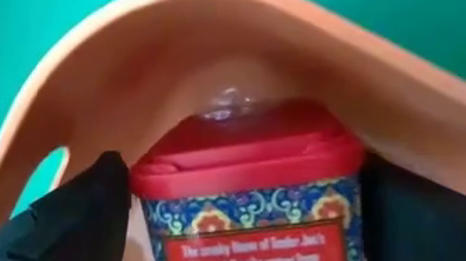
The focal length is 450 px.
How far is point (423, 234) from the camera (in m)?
0.075
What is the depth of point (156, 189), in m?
0.084
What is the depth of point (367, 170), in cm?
9.4
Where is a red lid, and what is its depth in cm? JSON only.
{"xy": [248, 159], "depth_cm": 8.1}
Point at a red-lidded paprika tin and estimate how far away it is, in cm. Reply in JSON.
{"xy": [249, 238], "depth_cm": 8.1}
